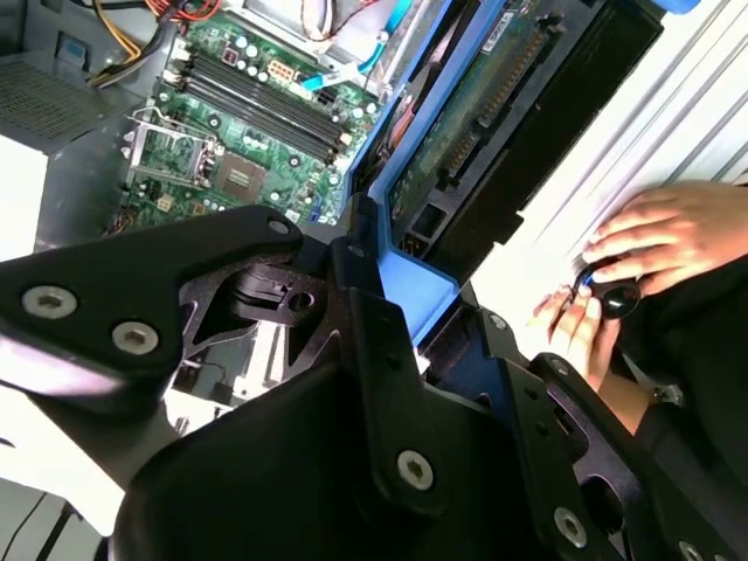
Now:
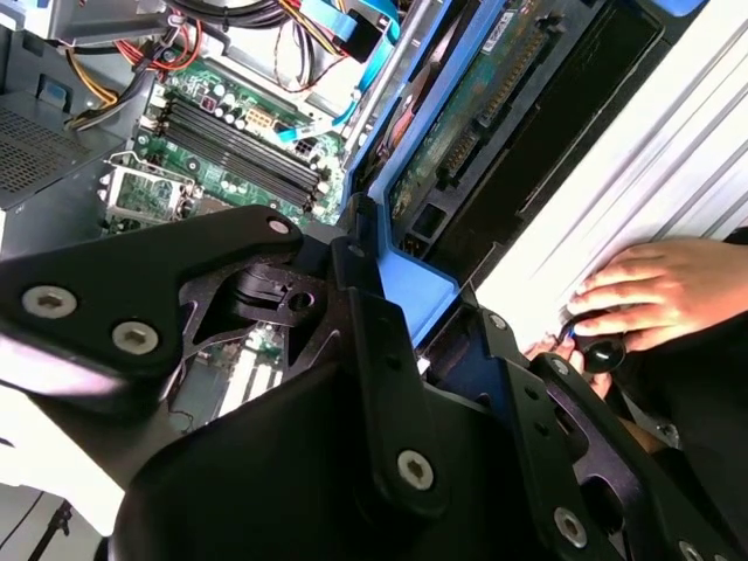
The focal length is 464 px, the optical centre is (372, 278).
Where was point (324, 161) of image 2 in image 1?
[345, 114]
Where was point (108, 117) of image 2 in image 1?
[127, 74]
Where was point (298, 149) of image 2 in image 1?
[320, 100]
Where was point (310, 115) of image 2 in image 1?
[330, 67]
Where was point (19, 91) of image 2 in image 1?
[37, 50]
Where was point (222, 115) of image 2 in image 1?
[245, 67]
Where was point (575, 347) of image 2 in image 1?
[592, 294]
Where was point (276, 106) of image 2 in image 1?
[296, 59]
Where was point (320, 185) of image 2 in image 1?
[343, 136]
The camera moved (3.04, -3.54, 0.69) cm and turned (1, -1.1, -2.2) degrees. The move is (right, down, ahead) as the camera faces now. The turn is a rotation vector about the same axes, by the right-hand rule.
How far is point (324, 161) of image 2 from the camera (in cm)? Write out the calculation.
Same point in image 1: (345, 114)
Lens distortion: small
Corrected for the turn = (345, 114) rotated by (-1, 1.1, 2.2) degrees = (360, 122)
Disparity in y = 122 - 161 = -39 px
Pixels from centre = 122 - 278 = -156 px
Depth = (focal length * move down - pixels from centre * move ahead) / disparity = (464 * (-3.54) - (-156) * 0.69) / (-39) = (-1642.56 - (-107.64)) / (-39) = -1534.92 / (-39) = 39.4 cm
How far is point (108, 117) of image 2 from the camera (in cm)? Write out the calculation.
Same point in image 1: (127, 74)
Lens distortion: small
Corrected for the turn = (127, 74) rotated by (-1, 1.1, 2.2) degrees = (148, 77)
Disparity in x = 148 - 108 = 40 px
Pixels from centre = 148 - 372 = -224 px
Depth = (focal length * move right - pixels from centre * move ahead) / disparity = (464 * 3.04 - (-224) * 0.69) / 40 = (1410.56 - (-154.56)) / 40 = 1565.12 / 40 = 39.1 cm
